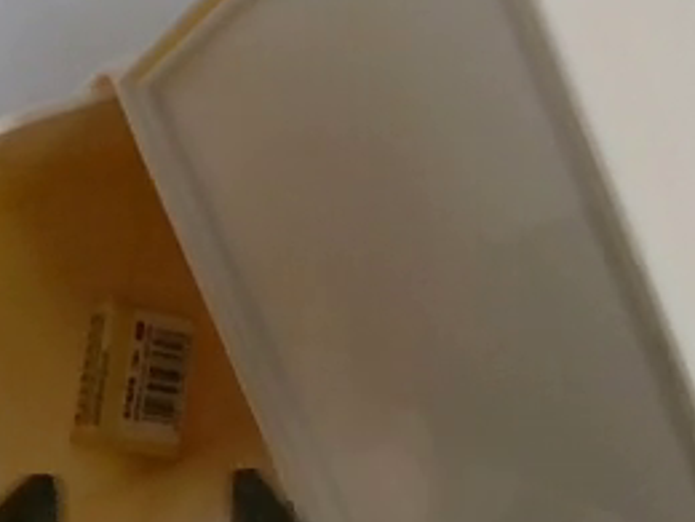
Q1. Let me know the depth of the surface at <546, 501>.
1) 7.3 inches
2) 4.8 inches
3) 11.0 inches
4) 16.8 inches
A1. 2)

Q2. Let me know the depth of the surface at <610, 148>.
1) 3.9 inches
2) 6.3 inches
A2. 1)

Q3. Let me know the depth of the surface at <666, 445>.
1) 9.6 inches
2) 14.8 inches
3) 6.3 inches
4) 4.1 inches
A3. 4)

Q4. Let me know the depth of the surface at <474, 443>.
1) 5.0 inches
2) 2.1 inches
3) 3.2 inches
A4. 1)

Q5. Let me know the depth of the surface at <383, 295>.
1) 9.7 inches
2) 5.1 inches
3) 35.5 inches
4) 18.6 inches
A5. 2)

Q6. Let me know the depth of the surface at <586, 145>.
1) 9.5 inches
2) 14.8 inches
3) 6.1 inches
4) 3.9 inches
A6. 4)

